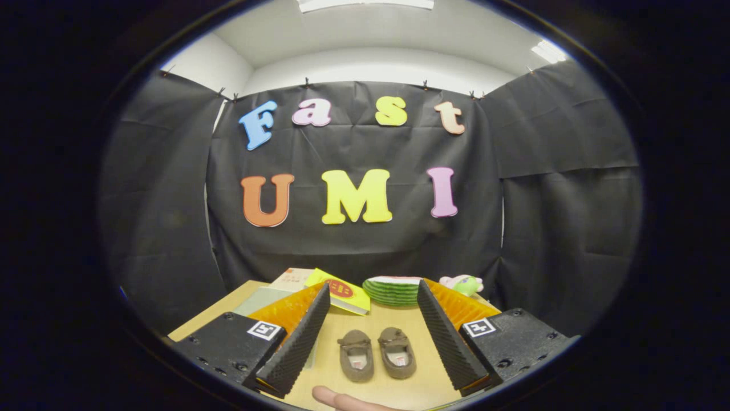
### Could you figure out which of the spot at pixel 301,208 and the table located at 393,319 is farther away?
The spot at pixel 301,208.

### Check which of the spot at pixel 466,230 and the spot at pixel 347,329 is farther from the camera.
The spot at pixel 466,230.

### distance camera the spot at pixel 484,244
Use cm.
98.6 centimetres.

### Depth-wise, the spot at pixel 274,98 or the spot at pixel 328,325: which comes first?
The spot at pixel 328,325.

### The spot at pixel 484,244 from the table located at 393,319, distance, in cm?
77.3 centimetres.

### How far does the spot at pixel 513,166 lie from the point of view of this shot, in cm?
85.0 centimetres.

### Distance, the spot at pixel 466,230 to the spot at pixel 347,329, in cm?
86.6 centimetres.

